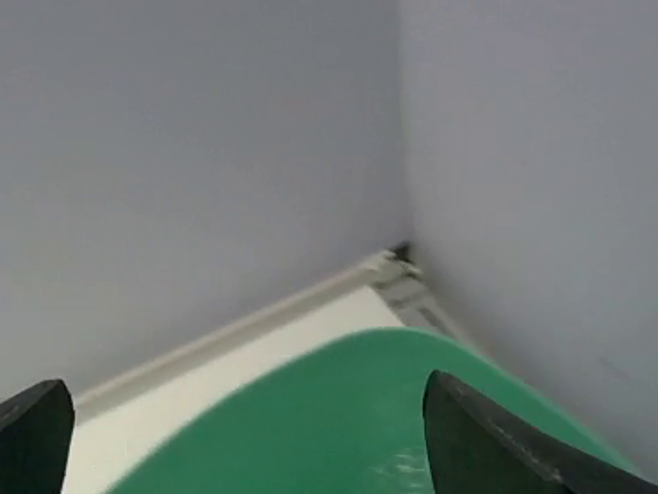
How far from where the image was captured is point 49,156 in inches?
19.60

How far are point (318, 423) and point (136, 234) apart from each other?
316 millimetres

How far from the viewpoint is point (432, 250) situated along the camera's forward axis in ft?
2.286

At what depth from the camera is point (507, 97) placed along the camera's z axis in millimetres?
499

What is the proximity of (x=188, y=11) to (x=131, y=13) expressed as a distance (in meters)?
0.040

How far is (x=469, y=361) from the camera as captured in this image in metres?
0.295

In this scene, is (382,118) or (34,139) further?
(382,118)

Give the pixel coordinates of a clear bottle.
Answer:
(402, 485)

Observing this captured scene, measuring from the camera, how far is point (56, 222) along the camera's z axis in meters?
0.530

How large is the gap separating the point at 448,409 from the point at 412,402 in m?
0.186

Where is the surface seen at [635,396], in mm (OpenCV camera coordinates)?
(210, 104, 494)

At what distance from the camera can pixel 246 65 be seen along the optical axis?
0.536 meters

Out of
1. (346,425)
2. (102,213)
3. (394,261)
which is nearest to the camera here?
(346,425)

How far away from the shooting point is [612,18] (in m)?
0.389

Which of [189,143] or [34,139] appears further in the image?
[189,143]

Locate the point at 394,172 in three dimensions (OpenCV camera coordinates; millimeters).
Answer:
(60, -69, 671)

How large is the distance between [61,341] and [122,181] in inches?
6.42

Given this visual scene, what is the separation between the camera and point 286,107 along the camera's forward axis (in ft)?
1.883
